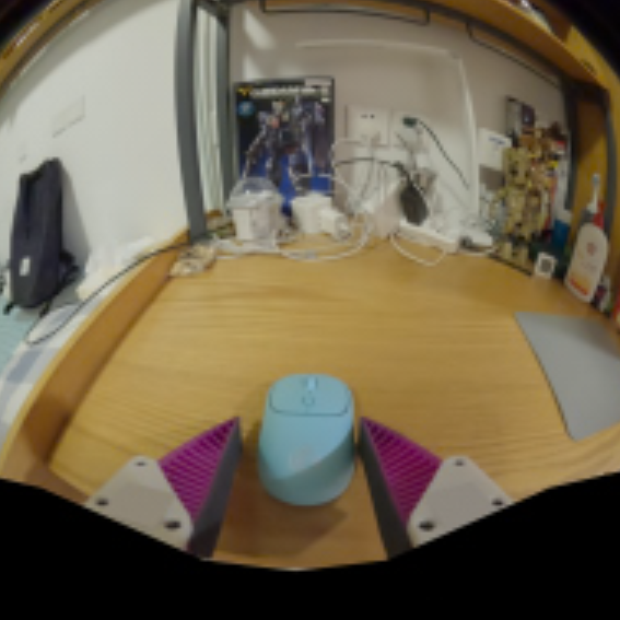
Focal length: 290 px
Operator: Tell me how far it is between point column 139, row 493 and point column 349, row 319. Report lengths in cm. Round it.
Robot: about 27 cm
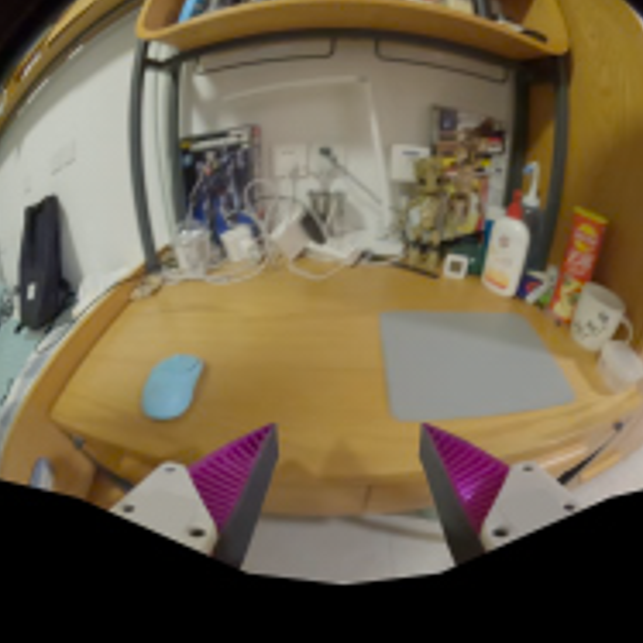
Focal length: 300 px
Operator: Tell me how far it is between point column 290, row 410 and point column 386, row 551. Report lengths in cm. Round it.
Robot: about 81 cm
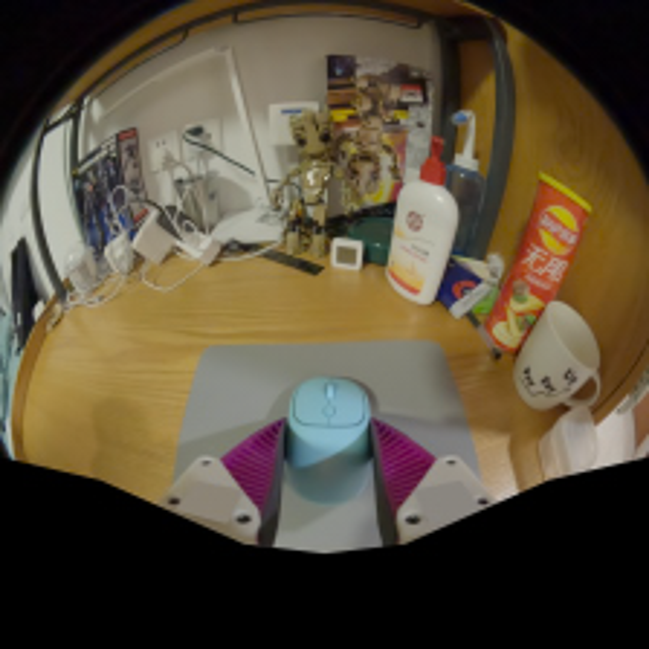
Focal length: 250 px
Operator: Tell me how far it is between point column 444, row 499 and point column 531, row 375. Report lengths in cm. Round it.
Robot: about 20 cm
